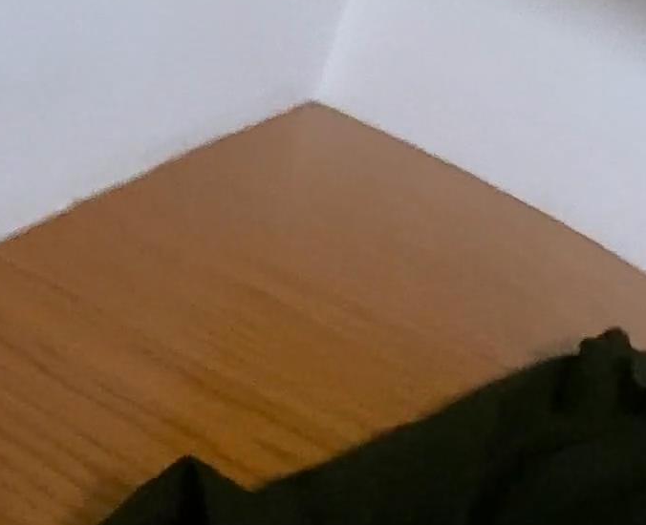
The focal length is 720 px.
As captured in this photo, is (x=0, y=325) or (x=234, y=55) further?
(x=234, y=55)

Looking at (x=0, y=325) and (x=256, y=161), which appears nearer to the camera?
(x=0, y=325)

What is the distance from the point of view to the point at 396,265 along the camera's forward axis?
41.5 centimetres

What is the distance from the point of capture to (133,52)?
1.095ft

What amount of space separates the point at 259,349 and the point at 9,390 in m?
0.11

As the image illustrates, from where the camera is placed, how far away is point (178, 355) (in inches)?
10.54

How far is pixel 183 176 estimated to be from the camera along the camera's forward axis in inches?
16.15

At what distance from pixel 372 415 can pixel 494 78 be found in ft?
1.36

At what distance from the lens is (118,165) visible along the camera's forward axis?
369mm

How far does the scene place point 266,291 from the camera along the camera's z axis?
0.34 m

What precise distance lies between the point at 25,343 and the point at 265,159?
10.51 inches

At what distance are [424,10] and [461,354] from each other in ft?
1.18

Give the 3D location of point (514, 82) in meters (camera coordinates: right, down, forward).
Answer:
(0.165, -0.160, 0.605)

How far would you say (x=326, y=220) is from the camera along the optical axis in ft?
1.42

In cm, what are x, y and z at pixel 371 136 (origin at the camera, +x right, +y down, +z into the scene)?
(4.2, -11.0, 62.2)

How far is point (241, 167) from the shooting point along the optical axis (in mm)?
453

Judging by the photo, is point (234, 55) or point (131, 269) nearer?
point (131, 269)
